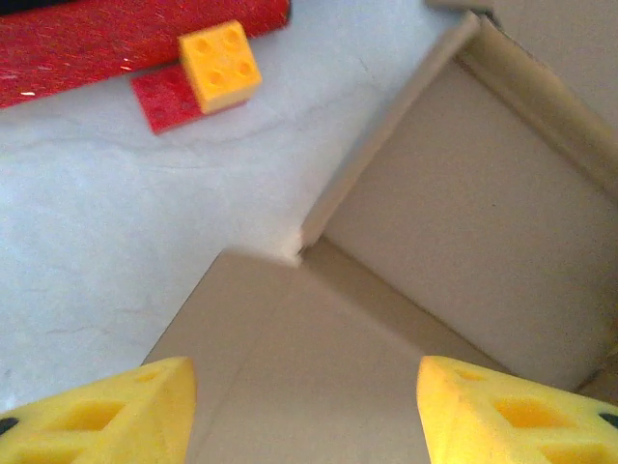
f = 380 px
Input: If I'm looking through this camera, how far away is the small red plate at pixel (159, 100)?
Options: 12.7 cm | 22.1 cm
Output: 22.1 cm
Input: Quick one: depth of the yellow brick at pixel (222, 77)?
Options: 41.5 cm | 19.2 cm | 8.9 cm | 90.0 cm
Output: 19.2 cm
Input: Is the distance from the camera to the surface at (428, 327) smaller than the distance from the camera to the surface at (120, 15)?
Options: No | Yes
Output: No
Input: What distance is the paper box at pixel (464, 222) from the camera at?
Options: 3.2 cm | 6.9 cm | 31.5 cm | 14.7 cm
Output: 31.5 cm
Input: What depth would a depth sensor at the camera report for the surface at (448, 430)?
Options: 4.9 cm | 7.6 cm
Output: 7.6 cm
